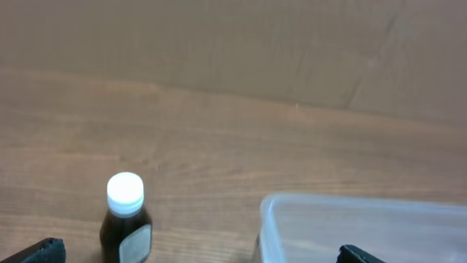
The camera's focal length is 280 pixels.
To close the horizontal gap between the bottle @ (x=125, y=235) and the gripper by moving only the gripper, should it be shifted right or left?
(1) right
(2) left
(2)
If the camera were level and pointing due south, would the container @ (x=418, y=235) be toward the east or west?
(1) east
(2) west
(2)
